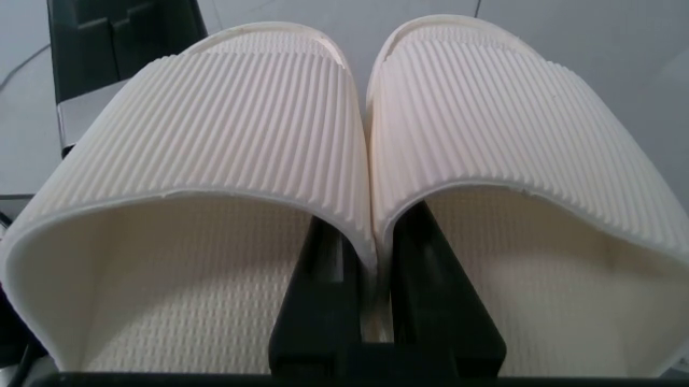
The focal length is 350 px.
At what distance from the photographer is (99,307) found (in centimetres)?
12.0
